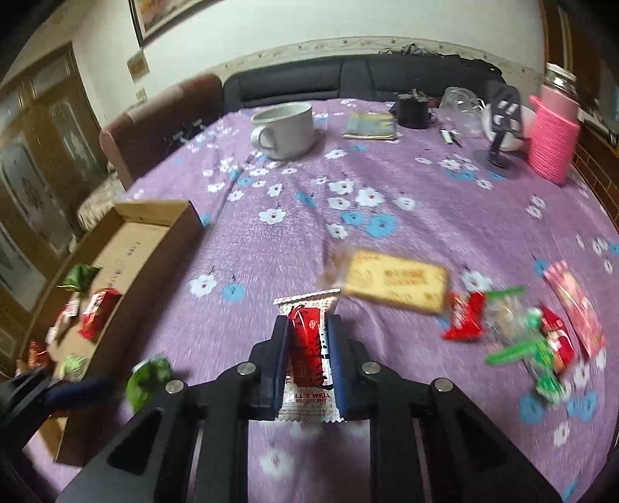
What's the distance to the spot at pixel (155, 272) from the camera position?
=> 7.0 in
Locate a white mug and estimate the distance from the camera (inches).
=> (284, 130), 10.6 in
Looking at this photo, what's the depth of the spot at pixel (411, 262)?
=> 6.2 in
Estimate depth: the black pot.
=> 12.3 in
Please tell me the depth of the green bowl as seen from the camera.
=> The camera can't see the green bowl from here.
